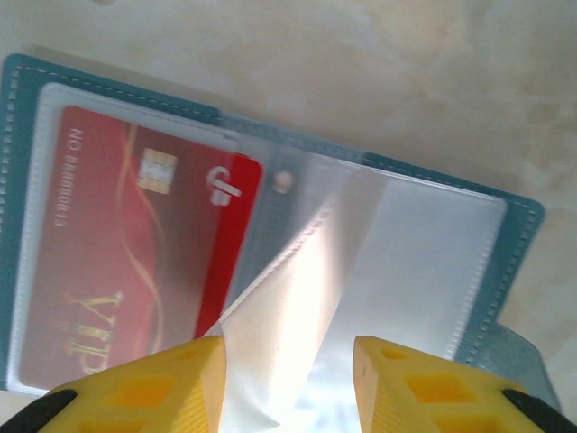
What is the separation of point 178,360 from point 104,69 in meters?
0.082

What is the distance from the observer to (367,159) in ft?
0.344

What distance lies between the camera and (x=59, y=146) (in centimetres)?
9.3

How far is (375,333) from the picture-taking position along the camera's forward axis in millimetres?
111

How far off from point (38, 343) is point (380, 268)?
0.105 metres

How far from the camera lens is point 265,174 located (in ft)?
0.324

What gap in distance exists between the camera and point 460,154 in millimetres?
110

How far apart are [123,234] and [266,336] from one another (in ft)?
0.168

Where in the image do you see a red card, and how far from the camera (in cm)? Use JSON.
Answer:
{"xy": [135, 253], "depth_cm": 10.0}

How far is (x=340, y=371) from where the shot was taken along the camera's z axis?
4.53 inches

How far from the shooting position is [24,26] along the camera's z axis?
0.317 feet

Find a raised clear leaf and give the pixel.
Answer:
(288, 307)

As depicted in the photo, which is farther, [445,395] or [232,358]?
[232,358]

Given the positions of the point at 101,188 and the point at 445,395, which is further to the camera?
the point at 101,188

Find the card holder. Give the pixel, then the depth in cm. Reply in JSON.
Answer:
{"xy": [424, 262], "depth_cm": 10.6}

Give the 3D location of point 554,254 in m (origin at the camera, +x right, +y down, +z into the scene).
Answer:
(0.090, 0.012, 0.119)

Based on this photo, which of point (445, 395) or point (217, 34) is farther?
point (217, 34)

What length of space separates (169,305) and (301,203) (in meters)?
0.049

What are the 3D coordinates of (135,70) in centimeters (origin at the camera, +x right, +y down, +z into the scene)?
(-4.4, -4.3, 10.0)

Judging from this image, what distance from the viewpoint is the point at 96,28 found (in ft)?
0.320
